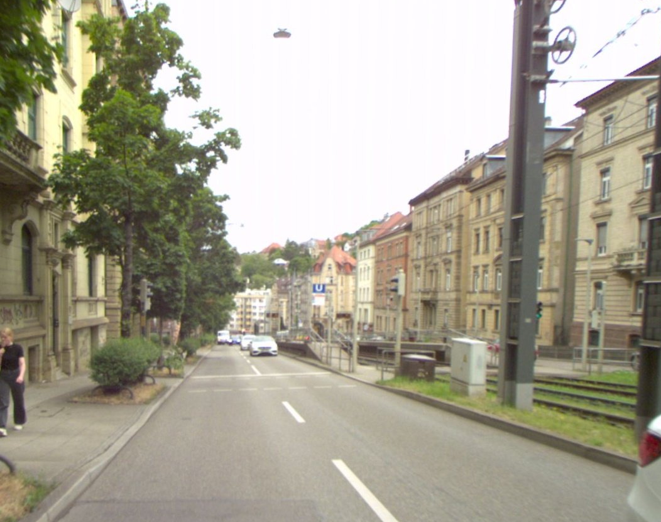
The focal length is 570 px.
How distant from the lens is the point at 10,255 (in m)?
12.8

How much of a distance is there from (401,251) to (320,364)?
54.9 m

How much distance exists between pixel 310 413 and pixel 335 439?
2.91 m

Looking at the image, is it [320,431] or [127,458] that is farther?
[320,431]

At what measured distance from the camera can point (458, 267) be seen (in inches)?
2429

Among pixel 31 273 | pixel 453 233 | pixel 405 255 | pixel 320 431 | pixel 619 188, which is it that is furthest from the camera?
pixel 405 255

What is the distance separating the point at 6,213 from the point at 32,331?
3516 mm

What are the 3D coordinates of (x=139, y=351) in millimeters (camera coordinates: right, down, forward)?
(-4182, 1930, 11639)

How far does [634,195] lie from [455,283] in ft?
85.8

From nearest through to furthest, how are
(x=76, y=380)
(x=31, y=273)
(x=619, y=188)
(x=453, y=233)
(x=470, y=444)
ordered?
(x=470, y=444), (x=31, y=273), (x=76, y=380), (x=619, y=188), (x=453, y=233)

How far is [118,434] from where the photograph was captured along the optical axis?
28.4ft

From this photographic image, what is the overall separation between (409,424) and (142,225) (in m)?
9.60

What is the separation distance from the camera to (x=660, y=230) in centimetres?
734

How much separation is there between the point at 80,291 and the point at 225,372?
24.0 ft

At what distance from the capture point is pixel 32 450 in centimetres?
715

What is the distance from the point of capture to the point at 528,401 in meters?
3.77

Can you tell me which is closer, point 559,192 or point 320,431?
point 320,431

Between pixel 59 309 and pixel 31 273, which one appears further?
pixel 59 309

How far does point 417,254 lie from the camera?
244ft

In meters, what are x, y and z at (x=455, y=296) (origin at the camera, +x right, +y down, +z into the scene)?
(11.84, 4.07, 62.08)

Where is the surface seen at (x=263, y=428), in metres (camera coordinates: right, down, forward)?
(-1.27, 3.04, 9.99)

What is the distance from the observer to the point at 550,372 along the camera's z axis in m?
3.69

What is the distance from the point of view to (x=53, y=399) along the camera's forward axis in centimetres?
1181
